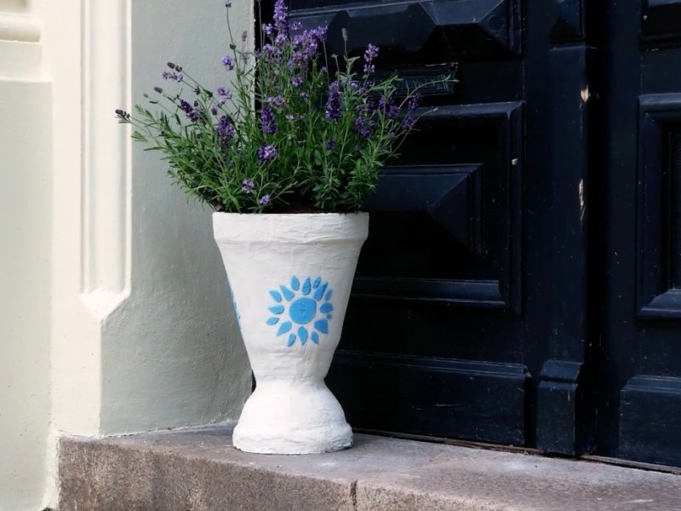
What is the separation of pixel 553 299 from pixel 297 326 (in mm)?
534

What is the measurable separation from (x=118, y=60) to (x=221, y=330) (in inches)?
27.0

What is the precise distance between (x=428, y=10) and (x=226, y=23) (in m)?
0.55

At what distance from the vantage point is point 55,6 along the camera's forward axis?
8.96ft

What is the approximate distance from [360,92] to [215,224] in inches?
16.0

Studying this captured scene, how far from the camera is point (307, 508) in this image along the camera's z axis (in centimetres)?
221

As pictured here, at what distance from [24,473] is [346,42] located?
1246 millimetres

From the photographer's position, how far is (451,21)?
2.55 metres

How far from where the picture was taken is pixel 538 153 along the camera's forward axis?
2479mm

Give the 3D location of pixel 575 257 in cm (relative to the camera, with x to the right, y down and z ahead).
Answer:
(48, 0, 240)

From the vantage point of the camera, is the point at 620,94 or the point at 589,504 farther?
the point at 620,94

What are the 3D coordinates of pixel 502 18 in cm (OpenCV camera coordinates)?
(35, -51, 250)

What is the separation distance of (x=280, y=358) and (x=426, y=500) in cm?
52

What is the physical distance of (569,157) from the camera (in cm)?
241

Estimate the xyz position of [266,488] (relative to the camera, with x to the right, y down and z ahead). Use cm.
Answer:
(-14, 45, 227)

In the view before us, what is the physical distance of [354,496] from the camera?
84.8 inches

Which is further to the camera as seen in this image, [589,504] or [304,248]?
[304,248]

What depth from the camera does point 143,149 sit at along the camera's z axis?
8.80 feet

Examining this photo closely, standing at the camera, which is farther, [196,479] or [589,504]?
[196,479]

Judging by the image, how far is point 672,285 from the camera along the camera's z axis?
7.68ft

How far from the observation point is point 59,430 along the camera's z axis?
8.96 ft
